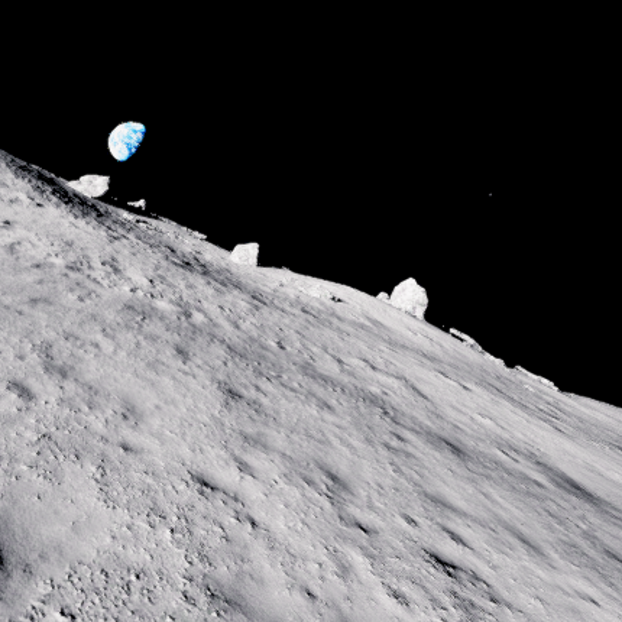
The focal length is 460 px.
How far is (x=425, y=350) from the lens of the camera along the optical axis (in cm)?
3009

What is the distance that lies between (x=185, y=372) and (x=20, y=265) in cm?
777

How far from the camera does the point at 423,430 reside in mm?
14064

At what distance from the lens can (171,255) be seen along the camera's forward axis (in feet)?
101

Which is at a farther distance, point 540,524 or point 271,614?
point 540,524

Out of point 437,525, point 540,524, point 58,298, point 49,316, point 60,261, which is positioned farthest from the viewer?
point 60,261

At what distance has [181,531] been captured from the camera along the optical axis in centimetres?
596

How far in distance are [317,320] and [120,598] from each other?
22570 mm

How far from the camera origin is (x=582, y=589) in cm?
840

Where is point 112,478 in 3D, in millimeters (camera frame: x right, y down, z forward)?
(-2822, 2372, 6449)

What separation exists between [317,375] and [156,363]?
5.97 m

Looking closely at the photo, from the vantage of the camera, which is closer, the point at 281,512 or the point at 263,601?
the point at 263,601

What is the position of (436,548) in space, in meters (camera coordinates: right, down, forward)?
(2.13, 4.08, 7.93)

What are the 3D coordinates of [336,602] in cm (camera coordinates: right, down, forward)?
(31, 370, 583)

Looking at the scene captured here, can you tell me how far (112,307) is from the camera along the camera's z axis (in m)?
14.3

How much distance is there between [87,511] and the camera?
5.65m

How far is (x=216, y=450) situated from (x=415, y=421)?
813 centimetres

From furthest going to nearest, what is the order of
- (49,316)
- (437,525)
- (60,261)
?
(60,261) > (49,316) > (437,525)

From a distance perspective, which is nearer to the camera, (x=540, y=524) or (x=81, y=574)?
(x=81, y=574)

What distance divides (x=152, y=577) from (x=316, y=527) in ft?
9.43

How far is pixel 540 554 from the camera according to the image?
29.9 ft

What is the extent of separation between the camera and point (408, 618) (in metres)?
6.05

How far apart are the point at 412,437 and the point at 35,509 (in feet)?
32.6
